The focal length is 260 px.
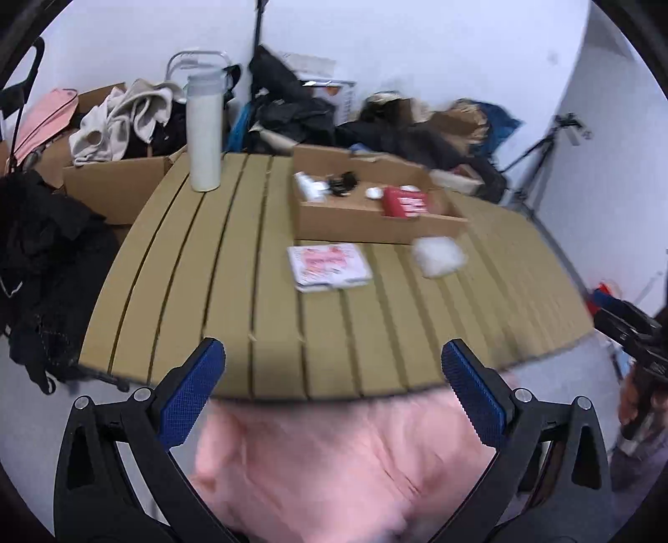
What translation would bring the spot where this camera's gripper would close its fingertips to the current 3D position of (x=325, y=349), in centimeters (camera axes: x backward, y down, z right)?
(-14.9, 5.7, -0.7)

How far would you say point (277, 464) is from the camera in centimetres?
18.8

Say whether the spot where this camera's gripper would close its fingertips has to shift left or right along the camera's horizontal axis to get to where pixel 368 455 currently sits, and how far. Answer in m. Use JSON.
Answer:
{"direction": "right", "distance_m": 0.037}

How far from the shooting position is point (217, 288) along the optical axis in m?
0.30

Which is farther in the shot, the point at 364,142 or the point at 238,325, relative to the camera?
the point at 364,142

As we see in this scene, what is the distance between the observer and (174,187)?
15.87 inches

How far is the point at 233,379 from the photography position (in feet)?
0.76

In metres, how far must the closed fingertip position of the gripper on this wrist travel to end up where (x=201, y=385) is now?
0.07

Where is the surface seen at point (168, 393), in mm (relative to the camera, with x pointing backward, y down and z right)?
(-63, 40, -53)

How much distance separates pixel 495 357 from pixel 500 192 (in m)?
0.63

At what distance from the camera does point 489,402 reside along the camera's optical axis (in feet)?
0.20

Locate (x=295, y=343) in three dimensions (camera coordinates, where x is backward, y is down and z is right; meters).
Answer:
(-0.275, 0.085, -0.041)

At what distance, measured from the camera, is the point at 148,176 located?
1.506 feet

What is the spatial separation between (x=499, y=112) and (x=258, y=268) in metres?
1.22

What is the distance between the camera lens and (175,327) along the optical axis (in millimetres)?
248

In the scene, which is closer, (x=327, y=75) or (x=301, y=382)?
(x=301, y=382)

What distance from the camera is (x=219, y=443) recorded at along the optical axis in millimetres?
187

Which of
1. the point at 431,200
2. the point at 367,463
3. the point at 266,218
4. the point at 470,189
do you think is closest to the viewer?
the point at 367,463

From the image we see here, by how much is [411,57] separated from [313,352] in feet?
3.70

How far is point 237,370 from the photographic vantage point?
239 millimetres

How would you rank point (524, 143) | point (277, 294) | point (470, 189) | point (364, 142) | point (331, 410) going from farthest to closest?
point (524, 143)
point (364, 142)
point (470, 189)
point (277, 294)
point (331, 410)

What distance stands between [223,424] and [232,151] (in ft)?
2.61

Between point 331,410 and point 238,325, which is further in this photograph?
point 238,325

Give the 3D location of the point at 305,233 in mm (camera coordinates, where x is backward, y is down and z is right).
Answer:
(-371, -50, -38)

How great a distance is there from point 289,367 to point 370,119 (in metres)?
0.91

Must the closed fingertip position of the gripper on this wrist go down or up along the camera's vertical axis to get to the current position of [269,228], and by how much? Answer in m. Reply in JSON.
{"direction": "up", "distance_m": 0.095}

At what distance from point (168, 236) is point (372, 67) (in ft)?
3.21
